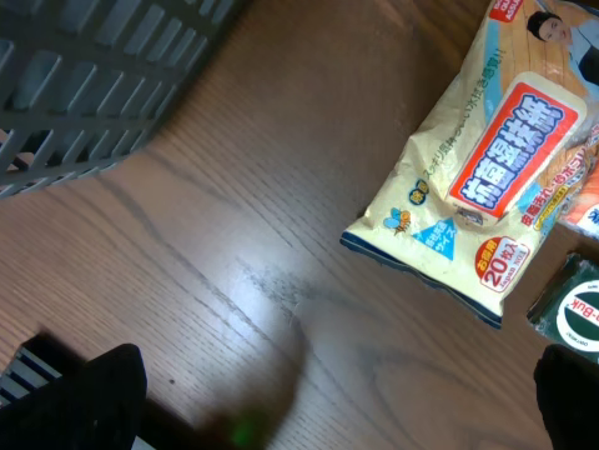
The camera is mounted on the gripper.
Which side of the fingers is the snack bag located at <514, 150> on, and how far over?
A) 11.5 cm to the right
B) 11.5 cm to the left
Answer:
A) 11.5 cm to the right
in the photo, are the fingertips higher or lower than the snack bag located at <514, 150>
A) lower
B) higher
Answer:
A) lower
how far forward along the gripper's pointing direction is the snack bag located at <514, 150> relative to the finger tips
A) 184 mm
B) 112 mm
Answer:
A) 184 mm
